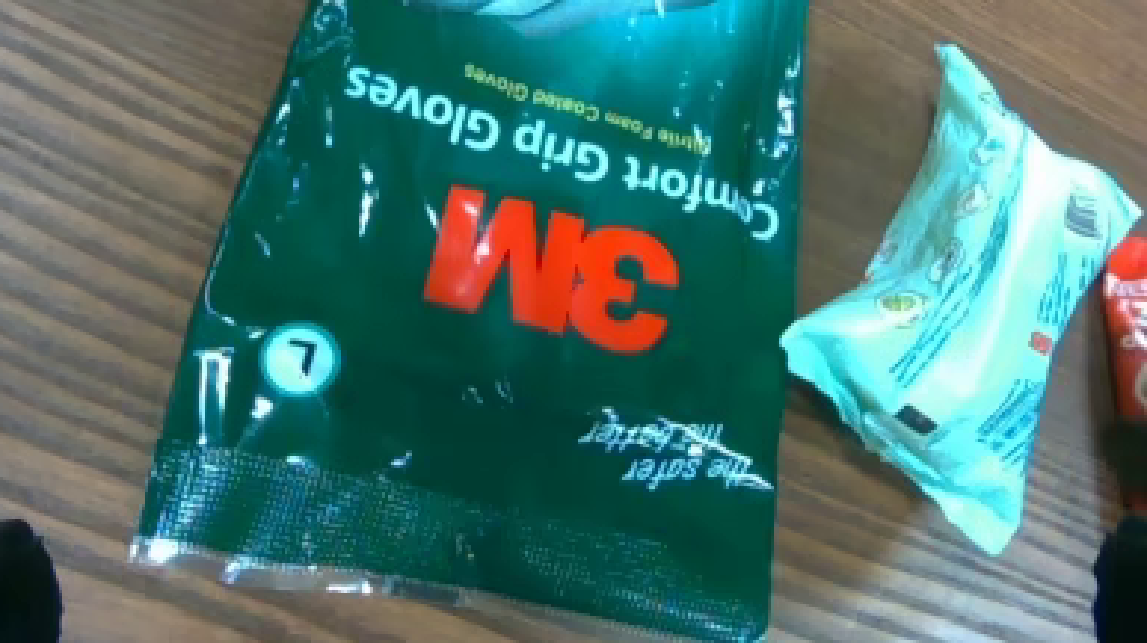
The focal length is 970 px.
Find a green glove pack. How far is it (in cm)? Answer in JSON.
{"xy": [472, 425], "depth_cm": 21.1}
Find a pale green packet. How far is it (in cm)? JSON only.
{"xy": [929, 348], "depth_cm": 24.3}
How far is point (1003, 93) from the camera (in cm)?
31.7
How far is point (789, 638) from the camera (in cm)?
24.2
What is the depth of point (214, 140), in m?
0.22
